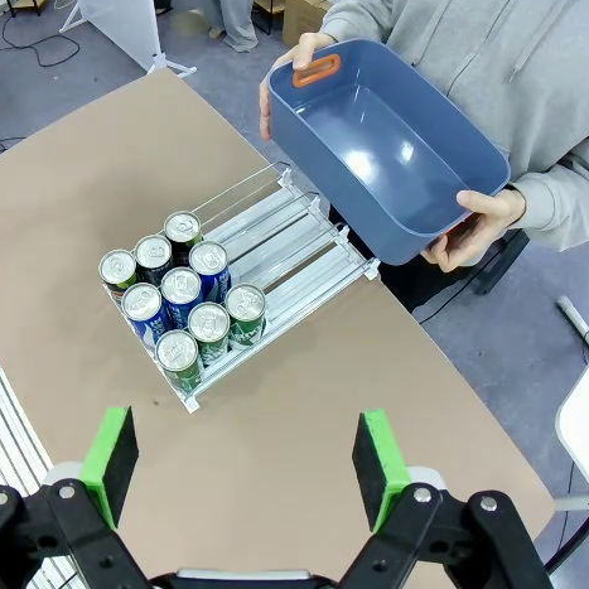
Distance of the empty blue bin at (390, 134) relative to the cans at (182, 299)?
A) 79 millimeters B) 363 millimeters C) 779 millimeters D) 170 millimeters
B
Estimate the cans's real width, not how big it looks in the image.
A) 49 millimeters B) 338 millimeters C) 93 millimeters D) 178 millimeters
A
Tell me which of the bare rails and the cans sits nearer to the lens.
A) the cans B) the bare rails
A
